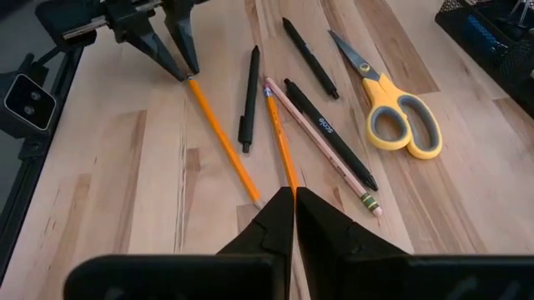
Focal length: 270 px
(1) I want a half-size crop that excludes the yellow-handled scissors. Which half do I discard, left or right?
Solution: right
(2) Moving the yellow-handled scissors away from the photo's centre by pushing: which side is the pusher on, right or left?
Solution: left
